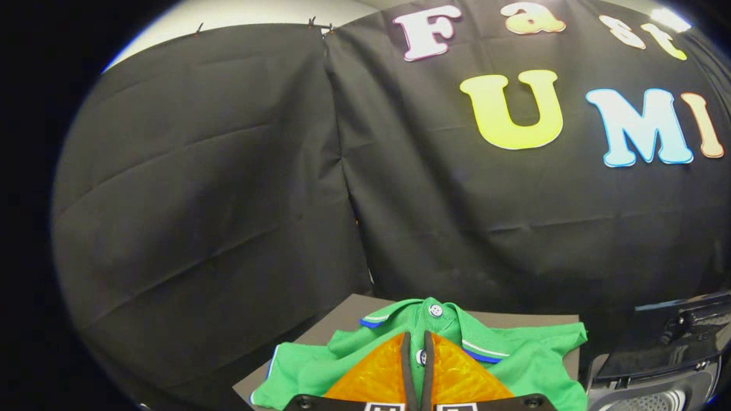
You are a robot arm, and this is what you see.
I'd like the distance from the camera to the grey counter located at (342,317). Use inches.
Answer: About 14.8 inches.
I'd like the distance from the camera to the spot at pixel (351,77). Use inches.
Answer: About 34.9 inches.
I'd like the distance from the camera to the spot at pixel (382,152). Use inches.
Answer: About 34.6 inches.
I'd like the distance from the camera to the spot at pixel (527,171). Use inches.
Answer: About 26.7 inches.
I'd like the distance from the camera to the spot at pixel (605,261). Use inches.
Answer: About 21.0 inches.
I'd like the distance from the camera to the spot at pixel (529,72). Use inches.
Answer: About 23.9 inches.
